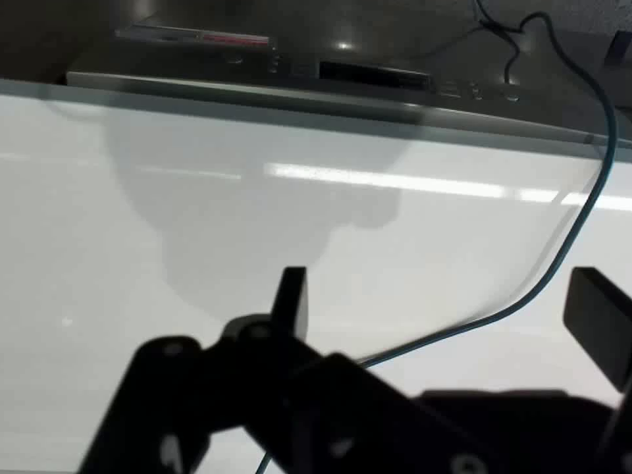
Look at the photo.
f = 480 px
Determine whether point 282,208 is positioned at a distance of less than 20 centimetres from the camera.
A) No
B) Yes
-> A) No
Distance of point 597,397 from the lens?
A) 66 centimetres
B) 40 centimetres
C) 111 centimetres
D) 186 centimetres
-> A) 66 centimetres
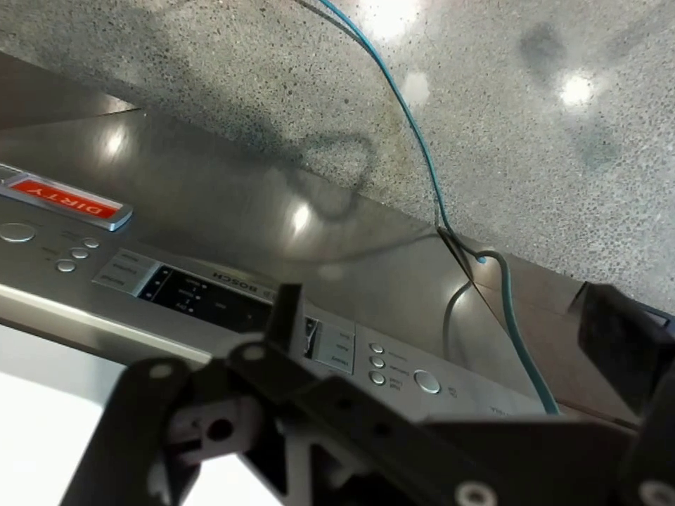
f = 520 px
Determine whether point 349,105 is positioned at a distance of less than 200 centimetres from the camera.
A) Yes
B) No
-> A) Yes
Distance of point 445,424 from the lens?
A) 16 centimetres
B) 10 centimetres
-> B) 10 centimetres
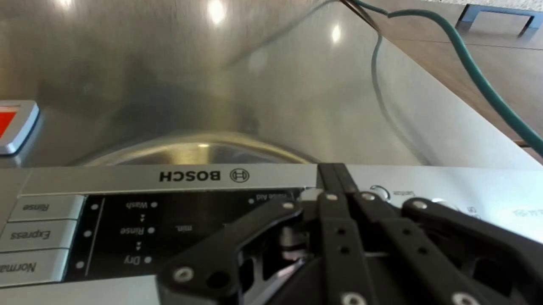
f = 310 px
Determine whether point 362,178 is positioned at a distance of less than 10 centimetres from the camera.
A) No
B) Yes
-> A) No
Distance of point 313,48 from the lens?
A) 88 centimetres
B) 11 centimetres
C) 44 centimetres
D) 22 centimetres
-> C) 44 centimetres
